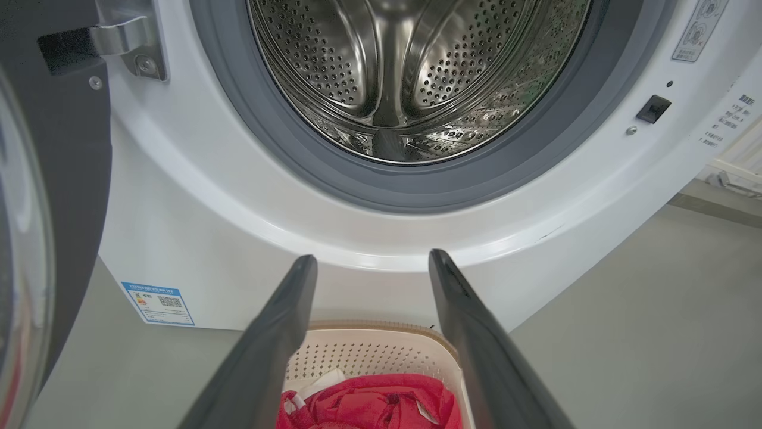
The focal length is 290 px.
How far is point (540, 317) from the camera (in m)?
0.603
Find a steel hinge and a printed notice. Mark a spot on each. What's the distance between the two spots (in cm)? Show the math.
Steel hinge: at (125, 36), depth ≈ 16.1 cm
Printed notice: at (159, 302), depth ≈ 36.7 cm
Difference across the image ≈ 26.1 cm
Depth difference = 36.7 - 16.1 = 20.6 cm
Straight-line distance = sqrt(difference across the image^2 + depth difference^2) = sqrt(26.1^2 + 20.6^2) = 33.3 cm
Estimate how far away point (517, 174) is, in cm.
27.4
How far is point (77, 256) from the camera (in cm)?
17.3
